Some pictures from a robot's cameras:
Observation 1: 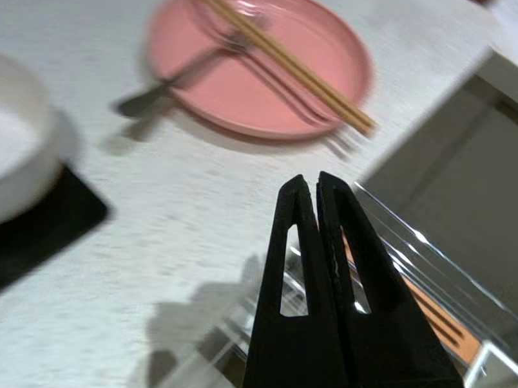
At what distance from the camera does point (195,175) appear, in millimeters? 314mm
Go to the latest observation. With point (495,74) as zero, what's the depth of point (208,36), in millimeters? -123mm
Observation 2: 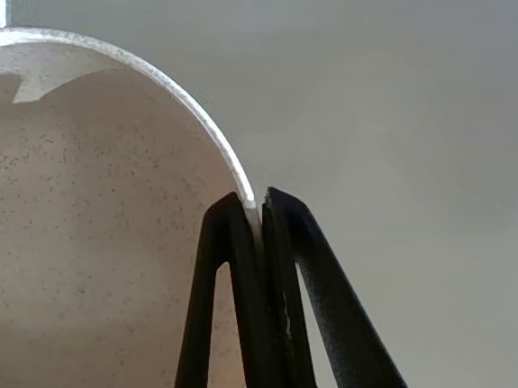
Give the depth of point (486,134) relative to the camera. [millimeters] 226mm
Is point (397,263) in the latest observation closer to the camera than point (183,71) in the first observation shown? yep
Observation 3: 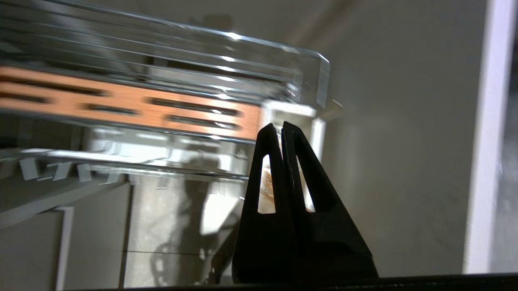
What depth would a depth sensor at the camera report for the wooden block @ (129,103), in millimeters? 317mm
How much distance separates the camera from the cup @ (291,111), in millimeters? 346mm
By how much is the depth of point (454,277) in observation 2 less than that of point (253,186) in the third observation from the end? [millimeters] 74mm
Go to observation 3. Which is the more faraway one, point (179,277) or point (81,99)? point (179,277)
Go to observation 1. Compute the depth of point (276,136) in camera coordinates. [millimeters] 335mm
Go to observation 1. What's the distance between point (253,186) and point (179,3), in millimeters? 197mm
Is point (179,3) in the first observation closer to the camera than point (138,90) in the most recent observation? nope
